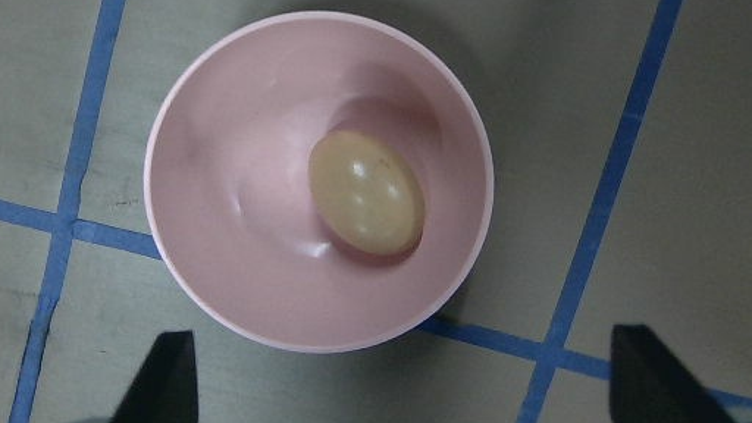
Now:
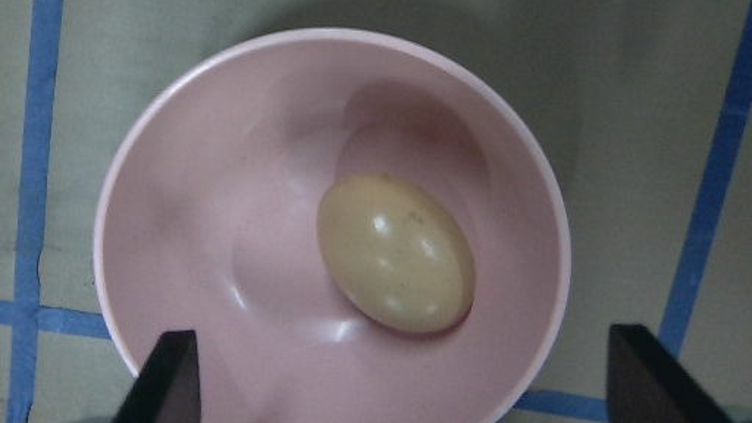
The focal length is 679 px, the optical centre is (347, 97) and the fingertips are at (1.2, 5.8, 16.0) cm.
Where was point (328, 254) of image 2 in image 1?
[315, 188]
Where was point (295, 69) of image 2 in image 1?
[307, 43]
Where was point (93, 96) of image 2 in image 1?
[144, 54]
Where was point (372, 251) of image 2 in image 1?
[349, 187]
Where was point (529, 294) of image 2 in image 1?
[460, 232]
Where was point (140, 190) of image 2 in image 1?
[179, 126]
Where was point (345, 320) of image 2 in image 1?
[321, 246]
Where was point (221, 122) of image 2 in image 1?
[244, 80]
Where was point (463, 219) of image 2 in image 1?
[420, 173]
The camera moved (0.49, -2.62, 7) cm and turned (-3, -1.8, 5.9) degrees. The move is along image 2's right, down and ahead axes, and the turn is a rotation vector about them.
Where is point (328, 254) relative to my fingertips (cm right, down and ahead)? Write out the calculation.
In image 1: (315, 188)
Lens distortion: small
With the camera's turn undone = (315, 188) rotated by (3, 1.8, -5.9) degrees = (344, 154)
Shift in y = 154 − 254 = -100 px
Pixels from centre = 154 − 97 = 57 px
Depth = (focal length × move down − pixels from centre × move ahead) ÷ shift = (679 × (-2.62) − 57 × 7) ÷ (-100) = (-1778.98 − 399) ÷ (-100) = -2177.98 ÷ (-100) = 21.8 cm
Right of the camera = (x − centre x) × depth ÷ focal length = (328 − 347) × 21.8 ÷ 679 = -0.6 cm
Down from the camera = (y − centre y) × depth ÷ focal length = (254 − 97) × 21.8 ÷ 679 = 5.0 cm
Offset = (right, down, depth) − fingertips = (-0.6, 5.0, 21.8) − (1.2, 5.8, 16.0) = (-1.8, -0.8, 5.8) cm
Between the fingers? no
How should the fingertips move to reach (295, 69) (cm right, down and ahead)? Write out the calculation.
In image 1: (307, 43)
Lens distortion: small
With the camera's turn undone = (307, 43) rotated by (3, 1.8, -5.9) degrees = (321, 11)
Shift in y = 11 − 69 = -58 px
Pixels from centre = 11 − 97 = -86 px
Depth = (focal length × move down − pixels from centre × move ahead) ÷ shift = (679 × (-2.62) − (-86) × 7) ÷ (-58) = (-1778.98 − (-602)) ÷ (-58) = -1176.98 ÷ (-58) = 20.3 cm
Right of the camera = (x − centre x) × depth ÷ focal length = (295 − 347) × 20.3 ÷ 679 = -1.6 cm
Down from the camera = (y − centre y) × depth ÷ focal length = (69 − 97) × 20.3 ÷ 679 = -0.8 cm
Offset = (right, down, depth) − fingertips = (-1.6, -0.8, 20.3) − (1.2, 5.8, 16.0) = (-2.8, -6.6, 4.3) cm
Between the fingers? no
